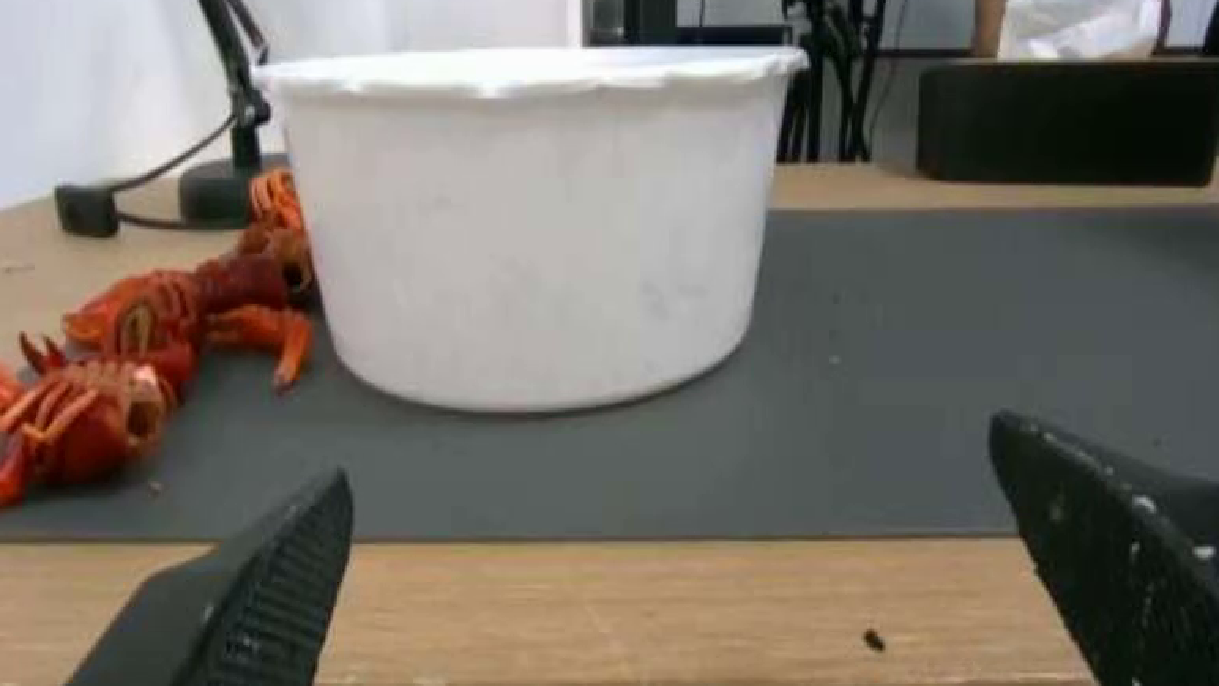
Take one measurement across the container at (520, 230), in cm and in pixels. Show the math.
Actual size ≈ 17.0 cm
Edges: (310, 233), (764, 227)
Size in pixels = √((764 - 310)² + (233 - 227)²) = 454 px
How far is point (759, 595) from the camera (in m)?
0.189
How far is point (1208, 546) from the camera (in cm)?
8.0
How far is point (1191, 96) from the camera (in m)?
0.621
